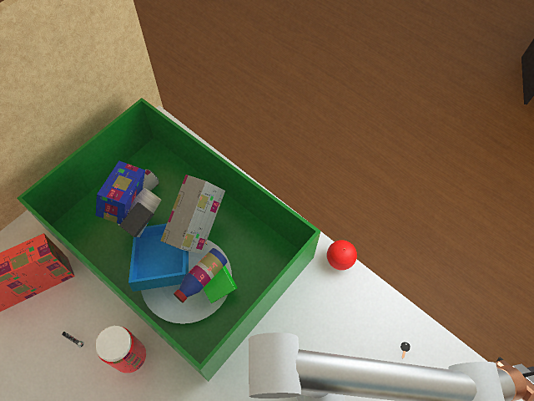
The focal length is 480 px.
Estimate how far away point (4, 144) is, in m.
1.115
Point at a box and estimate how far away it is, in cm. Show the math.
Pixel: (119, 192)
Edges: (103, 218), (134, 166)
Size in pixels = sqrt((134 - 103)^2 + (218 - 166)^2) = 61 px
Actual size ≈ 14.5 cm
Distance = focal length * actual size / size in pixels = 480 * 14.5 / 61 = 114.1 cm
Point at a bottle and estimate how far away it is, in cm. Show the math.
Pixel: (201, 274)
Edges: (177, 298), (221, 254)
Size in pixels = sqrt((221 - 177)^2 + (298 - 254)^2) = 62 px
Actual size ≈ 13.8 cm
Distance = focal length * actual size / size in pixels = 480 * 13.8 / 62 = 106.8 cm
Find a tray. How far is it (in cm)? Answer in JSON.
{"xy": [156, 261], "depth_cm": 119.1}
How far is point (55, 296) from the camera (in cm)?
119.6
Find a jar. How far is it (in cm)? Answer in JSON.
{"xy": [120, 349], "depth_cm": 99.1}
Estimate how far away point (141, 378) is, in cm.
110.9
